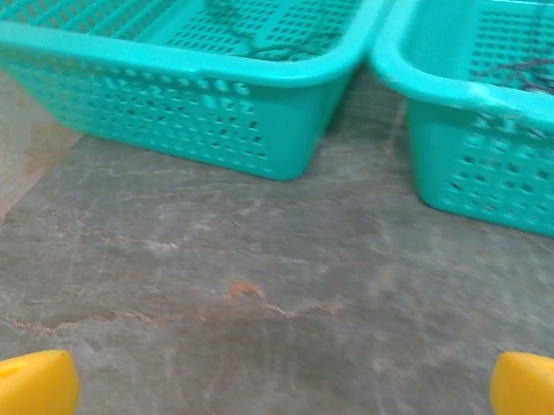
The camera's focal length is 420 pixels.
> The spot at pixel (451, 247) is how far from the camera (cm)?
23.3 cm
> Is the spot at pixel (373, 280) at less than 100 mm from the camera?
No
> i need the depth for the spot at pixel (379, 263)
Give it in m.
0.230 m
